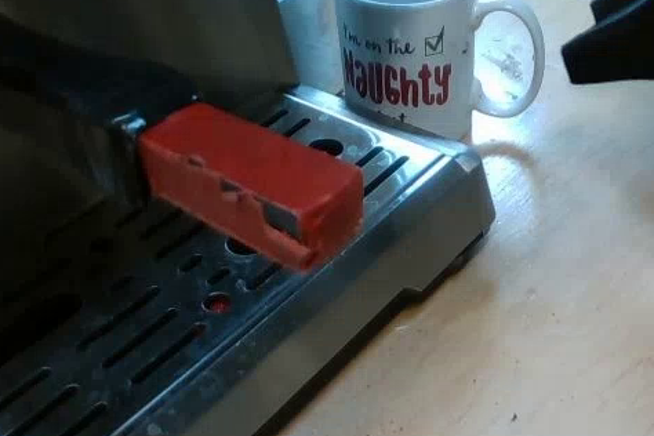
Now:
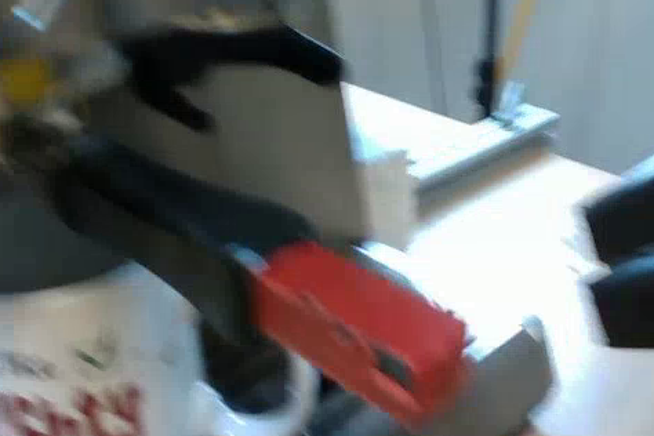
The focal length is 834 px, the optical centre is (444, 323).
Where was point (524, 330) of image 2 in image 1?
[453, 159]
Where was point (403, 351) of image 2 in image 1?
[292, 208]
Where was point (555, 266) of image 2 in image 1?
[491, 95]
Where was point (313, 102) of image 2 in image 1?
out of view
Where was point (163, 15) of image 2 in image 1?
out of view
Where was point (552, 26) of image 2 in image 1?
out of view
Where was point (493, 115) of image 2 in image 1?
out of view
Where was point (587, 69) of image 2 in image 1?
out of view
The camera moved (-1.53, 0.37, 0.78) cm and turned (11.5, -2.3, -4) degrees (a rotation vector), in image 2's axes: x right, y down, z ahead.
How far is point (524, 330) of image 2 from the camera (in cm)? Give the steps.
In image 1: (453, 159)
Lens distortion: small
Corrected for the turn = (453, 159) rotated by (-11.5, 2.3, 4) degrees = (492, 330)
Disparity in x = 492 - 524 = -32 px
Pixels from centre = 492 - 444 = 48 px
Depth = (focal length · move right - pixels from centre · move ahead) / disparity = (834 · (-1.53) - 48 · 0.78) / (-32) = (-1276.02 - 37.44) / (-32) = -1313.46 / (-32) = 41.0 cm
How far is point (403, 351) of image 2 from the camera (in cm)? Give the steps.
In image 1: (292, 208)
Lens distortion: small
Corrected for the turn = (292, 208) rotated by (-11.5, 2.3, 4) degrees = (330, 367)
Disparity in x = 330 - 403 = -73 px
Pixels from centre = 330 - 444 = -114 px
Depth = (focal length · move right - pixels from centre · move ahead) / disparity = (834 · (-1.53) - (-114) · 0.78) / (-73) = (-1276.02 - (-88.92)) / (-73) = -1187.1 / (-73) = 16.3 cm
